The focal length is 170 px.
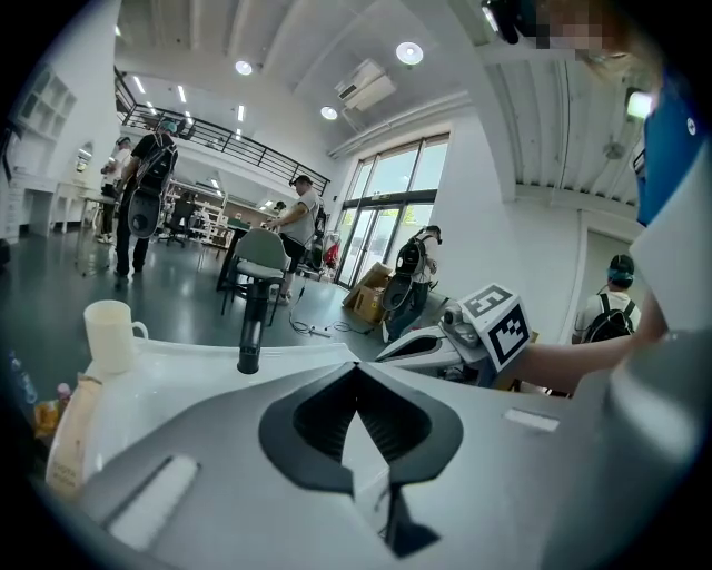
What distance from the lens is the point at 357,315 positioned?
2646mm

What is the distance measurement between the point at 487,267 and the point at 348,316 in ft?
7.048

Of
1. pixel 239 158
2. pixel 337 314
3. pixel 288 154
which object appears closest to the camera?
pixel 337 314

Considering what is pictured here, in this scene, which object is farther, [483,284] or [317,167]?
[317,167]

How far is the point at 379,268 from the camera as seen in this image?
2.720 m

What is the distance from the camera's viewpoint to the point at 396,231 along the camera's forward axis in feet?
12.274

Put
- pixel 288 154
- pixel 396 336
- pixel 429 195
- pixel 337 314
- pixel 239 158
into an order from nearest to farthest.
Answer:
1. pixel 396 336
2. pixel 337 314
3. pixel 429 195
4. pixel 239 158
5. pixel 288 154

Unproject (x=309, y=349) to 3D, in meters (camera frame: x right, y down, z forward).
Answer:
(-0.123, 0.192, 0.438)

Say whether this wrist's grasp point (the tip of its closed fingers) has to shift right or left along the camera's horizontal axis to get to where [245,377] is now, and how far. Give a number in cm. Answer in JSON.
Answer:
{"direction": "left", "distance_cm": 22.1}

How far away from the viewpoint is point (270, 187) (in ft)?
16.264

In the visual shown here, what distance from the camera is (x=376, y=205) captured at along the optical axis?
14.172 ft

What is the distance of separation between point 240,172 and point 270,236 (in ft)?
17.403

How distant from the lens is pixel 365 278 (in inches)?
108.17

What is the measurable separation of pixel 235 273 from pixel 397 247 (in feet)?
10.487

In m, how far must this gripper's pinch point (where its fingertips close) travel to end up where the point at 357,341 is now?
1.732

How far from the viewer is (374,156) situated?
486.8 cm

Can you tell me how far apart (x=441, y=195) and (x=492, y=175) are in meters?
0.960

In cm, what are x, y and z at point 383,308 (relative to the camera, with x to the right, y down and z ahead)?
(44.1, 43.7, 248.6)

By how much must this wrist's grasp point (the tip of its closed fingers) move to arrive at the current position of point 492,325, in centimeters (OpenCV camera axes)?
(13.3, -0.7, 3.0)

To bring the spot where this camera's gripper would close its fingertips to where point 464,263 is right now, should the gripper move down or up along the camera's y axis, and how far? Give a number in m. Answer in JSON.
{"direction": "up", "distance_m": 0.307}

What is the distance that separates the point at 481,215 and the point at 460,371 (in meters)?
2.915

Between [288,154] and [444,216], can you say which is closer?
[444,216]

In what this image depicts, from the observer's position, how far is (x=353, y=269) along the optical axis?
4601mm

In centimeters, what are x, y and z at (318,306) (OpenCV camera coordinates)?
(-52.3, 39.6, 243.6)

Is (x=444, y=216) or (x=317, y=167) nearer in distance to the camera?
(x=444, y=216)

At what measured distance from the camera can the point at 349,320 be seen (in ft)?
7.608

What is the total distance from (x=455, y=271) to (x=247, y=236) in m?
2.676
